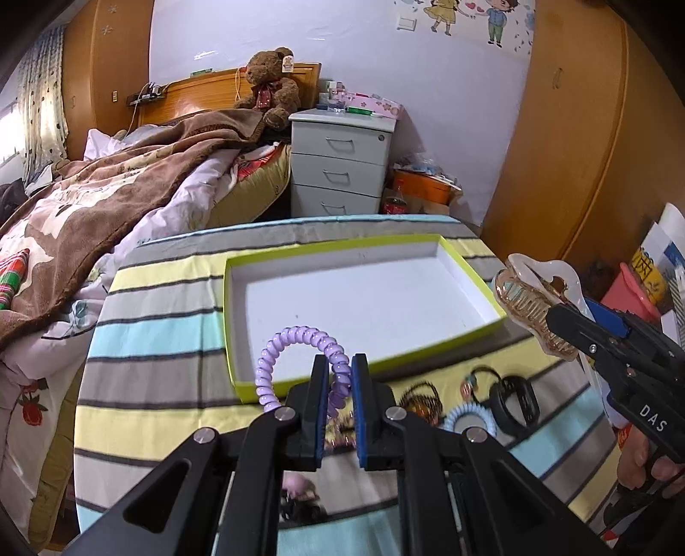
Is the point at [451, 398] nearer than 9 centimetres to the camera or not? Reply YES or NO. NO
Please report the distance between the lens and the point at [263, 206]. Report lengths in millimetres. 919
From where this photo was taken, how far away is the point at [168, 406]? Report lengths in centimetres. 17.3
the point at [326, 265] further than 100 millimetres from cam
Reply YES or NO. YES
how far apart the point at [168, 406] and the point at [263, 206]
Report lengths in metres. 0.868
